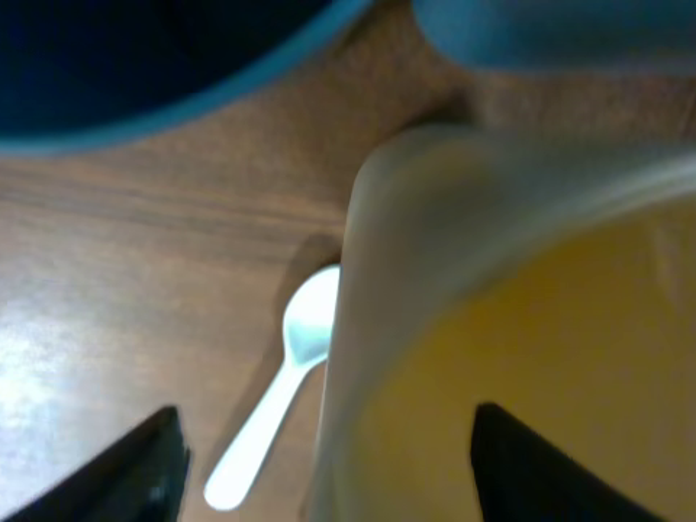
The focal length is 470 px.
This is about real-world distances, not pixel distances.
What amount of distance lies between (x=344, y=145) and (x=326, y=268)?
5.5 centimetres

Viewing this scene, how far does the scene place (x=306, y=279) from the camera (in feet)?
0.733

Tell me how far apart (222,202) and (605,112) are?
6.70 inches

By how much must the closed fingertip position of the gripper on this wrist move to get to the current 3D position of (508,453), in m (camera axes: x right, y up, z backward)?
(0.030, 0.003, 0.018)

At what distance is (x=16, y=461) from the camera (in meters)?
0.254

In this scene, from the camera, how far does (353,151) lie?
20.5 centimetres

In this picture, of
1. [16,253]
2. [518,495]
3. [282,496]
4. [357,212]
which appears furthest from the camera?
[282,496]

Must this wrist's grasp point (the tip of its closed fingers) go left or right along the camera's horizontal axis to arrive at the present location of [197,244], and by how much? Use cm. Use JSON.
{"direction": "left", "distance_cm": 6.6}

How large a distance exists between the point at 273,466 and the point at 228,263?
0.390 ft

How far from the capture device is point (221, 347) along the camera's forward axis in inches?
9.20

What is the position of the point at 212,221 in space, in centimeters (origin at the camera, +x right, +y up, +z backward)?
(-6.2, 1.8, -21.4)

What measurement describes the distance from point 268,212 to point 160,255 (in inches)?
2.21

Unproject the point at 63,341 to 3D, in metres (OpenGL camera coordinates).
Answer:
(-0.144, -0.041, -0.231)

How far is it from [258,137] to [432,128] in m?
0.075

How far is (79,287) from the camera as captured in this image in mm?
223

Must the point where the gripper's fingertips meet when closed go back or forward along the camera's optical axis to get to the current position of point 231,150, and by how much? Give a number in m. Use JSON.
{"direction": "forward", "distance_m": 0.109}

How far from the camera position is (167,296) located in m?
0.225

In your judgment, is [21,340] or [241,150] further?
[21,340]

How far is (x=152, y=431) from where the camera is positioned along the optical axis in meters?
0.079

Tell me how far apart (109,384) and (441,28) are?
231 millimetres

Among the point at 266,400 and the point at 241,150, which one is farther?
the point at 266,400

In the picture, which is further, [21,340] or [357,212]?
[21,340]

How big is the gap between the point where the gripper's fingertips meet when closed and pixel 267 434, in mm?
169

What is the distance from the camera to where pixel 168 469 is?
0.279 ft

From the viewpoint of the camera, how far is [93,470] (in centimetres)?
6.6

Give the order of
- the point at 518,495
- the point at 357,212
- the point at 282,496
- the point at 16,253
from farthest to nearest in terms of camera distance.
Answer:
the point at 282,496
the point at 16,253
the point at 357,212
the point at 518,495

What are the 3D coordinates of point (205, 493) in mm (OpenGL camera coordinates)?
(-81, -132, -263)
